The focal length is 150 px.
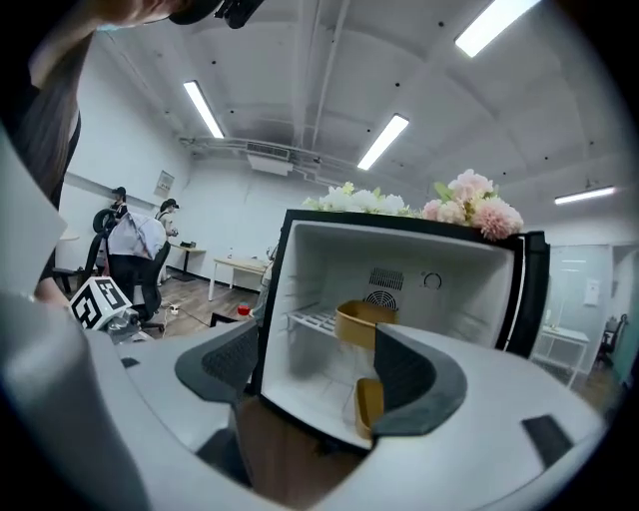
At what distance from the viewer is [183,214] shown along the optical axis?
10.312 ft

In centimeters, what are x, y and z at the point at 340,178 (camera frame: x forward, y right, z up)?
(340.9, 57.7, 176.6)

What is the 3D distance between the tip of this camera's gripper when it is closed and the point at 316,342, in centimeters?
41.0

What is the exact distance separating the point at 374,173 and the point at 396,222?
3782 millimetres

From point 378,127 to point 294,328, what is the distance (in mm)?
3421

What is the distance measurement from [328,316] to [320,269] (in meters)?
0.13

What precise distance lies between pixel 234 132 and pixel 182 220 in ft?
8.39

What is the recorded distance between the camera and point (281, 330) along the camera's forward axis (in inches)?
11.90

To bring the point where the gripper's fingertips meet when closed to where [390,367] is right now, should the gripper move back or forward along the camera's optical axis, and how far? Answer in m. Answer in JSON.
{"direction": "back", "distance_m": 0.038}

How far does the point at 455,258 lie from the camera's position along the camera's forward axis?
0.21m

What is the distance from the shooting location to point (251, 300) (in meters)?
2.89

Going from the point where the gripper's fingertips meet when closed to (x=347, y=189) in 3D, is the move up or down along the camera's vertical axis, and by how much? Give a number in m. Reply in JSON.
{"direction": "up", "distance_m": 0.181}

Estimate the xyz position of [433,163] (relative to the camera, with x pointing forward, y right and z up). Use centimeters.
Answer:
(268.4, 270.0, 204.2)

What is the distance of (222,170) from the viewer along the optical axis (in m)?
3.30

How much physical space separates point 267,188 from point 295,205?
824mm

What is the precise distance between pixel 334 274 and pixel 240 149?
3484mm

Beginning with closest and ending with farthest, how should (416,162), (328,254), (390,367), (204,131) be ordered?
(390,367)
(328,254)
(204,131)
(416,162)

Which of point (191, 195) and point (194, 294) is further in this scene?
point (191, 195)

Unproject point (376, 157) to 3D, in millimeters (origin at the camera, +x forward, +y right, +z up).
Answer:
(2070, 945, 1488)

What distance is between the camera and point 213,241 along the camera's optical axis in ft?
10.70

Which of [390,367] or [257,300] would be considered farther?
[257,300]

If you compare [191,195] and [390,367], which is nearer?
[390,367]

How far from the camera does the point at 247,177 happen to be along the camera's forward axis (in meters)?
3.39

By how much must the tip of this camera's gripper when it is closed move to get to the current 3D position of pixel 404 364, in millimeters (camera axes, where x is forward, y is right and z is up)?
(-49, 50, -3)

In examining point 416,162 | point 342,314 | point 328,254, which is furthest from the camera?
point 416,162

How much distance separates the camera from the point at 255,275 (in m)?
3.39

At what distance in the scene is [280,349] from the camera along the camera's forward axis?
0.31 metres
